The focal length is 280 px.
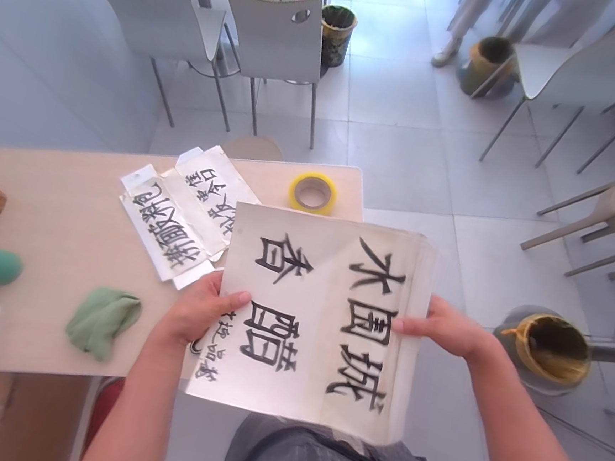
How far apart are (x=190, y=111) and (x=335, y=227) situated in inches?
62.79

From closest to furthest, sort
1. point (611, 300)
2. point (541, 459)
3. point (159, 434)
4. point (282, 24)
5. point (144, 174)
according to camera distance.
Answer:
point (541, 459), point (159, 434), point (144, 174), point (282, 24), point (611, 300)

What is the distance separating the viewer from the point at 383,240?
39.0 centimetres

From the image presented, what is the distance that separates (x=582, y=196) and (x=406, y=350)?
5.034 feet

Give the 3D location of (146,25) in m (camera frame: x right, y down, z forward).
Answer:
(-0.708, -0.902, 1.221)

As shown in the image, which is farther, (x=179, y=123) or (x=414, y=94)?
(x=414, y=94)

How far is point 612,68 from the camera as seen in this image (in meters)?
1.414

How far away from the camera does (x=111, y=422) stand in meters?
0.323

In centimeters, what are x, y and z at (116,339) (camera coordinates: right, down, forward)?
(-41.5, 23.8, 60.3)

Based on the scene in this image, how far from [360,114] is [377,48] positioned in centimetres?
57.9

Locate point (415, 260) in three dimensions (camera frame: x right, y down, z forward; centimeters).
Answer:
(14.6, 4.1, 37.5)

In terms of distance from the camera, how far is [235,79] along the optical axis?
6.412 ft

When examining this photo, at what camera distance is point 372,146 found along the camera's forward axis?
1.728m

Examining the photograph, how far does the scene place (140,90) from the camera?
4.931 ft

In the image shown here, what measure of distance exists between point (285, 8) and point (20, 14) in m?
0.935

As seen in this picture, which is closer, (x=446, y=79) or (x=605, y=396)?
(x=605, y=396)

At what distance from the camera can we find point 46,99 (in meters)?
1.242

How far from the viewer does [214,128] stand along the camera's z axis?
169.6 cm

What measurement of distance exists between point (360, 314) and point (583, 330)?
166.3 centimetres

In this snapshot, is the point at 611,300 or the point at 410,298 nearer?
the point at 410,298

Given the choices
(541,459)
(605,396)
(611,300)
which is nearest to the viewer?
(541,459)

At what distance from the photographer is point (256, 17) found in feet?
3.287

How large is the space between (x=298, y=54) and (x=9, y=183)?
1.086m
